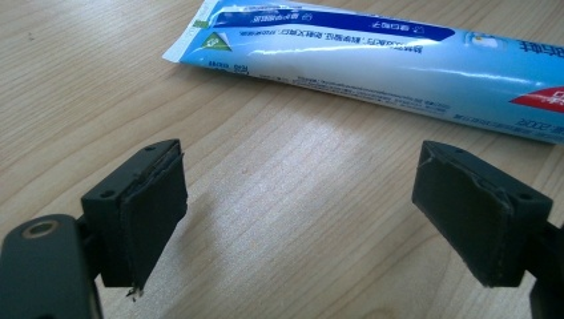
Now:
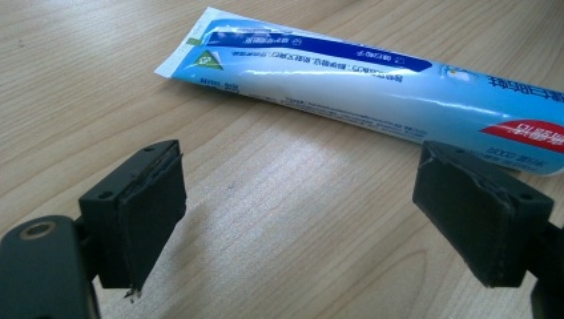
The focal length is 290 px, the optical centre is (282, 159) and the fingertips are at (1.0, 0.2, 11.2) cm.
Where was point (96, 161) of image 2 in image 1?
[110, 150]
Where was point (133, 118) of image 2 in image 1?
[144, 106]
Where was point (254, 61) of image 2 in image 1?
[263, 40]
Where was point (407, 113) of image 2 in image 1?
[428, 87]
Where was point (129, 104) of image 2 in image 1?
[139, 92]
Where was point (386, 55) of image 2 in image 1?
[404, 25]
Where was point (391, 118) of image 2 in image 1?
[410, 93]
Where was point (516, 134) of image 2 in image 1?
[552, 104]
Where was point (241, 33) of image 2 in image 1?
[248, 12]
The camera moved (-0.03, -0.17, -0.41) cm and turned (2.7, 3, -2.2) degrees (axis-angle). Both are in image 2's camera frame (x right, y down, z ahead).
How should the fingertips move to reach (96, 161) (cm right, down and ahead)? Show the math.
In image 1: (110, 150)
Lens distortion: small
With the camera's turn undone = (110, 150) rotated by (-2.7, -3, 2.2) degrees = (89, 156)
Shift in x = 89 - 96 = -7 px, too small to triangulate
Estimated depth ≈ 12.6 cm
Right of the camera = (x - centre x) * depth / focal length = (96 - 282) * 12.6 / 290 = -8.1 cm
Down from the camera = (y - centre y) * depth / focal length = (161 - 159) * 12.6 / 290 = 0.1 cm
Offset = (right, down, depth) - fingertips = (-8.1, 0.1, 12.6) - (1.0, 0.2, 11.2) = (-9.1, -0.1, 1.4) cm
Between the fingers? no
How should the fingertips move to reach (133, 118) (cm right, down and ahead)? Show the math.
In image 1: (144, 106)
Lens distortion: small
With the camera's turn undone = (144, 106) rotated by (-2.7, -3, 2.2) degrees = (128, 113)
Shift in x = 128 - 133 = -5 px, too small to triangulate
Estimated depth ≈ 13.8 cm
Right of the camera = (x - centre x) * depth / focal length = (133 - 282) * 13.8 / 290 = -7.1 cm
Down from the camera = (y - centre y) * depth / focal length = (118 - 159) * 13.8 / 290 = -2.0 cm
Offset = (right, down, depth) - fingertips = (-7.1, -2.0, 13.8) - (1.0, 0.2, 11.2) = (-8.1, -2.2, 2.6) cm
Between the fingers? no
